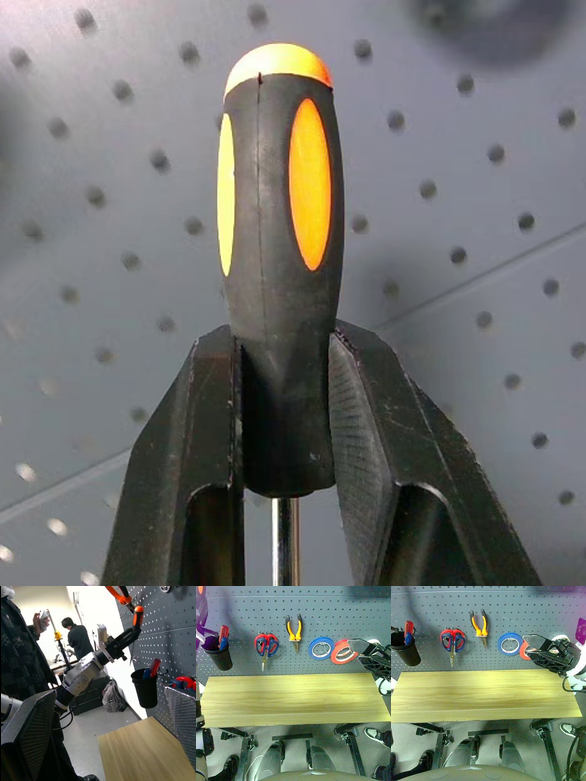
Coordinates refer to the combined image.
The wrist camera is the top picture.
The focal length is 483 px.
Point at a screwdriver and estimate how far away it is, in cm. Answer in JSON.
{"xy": [279, 234], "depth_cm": 8.2}
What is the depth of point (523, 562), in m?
0.053
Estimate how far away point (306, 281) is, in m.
0.082
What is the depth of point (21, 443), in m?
0.191
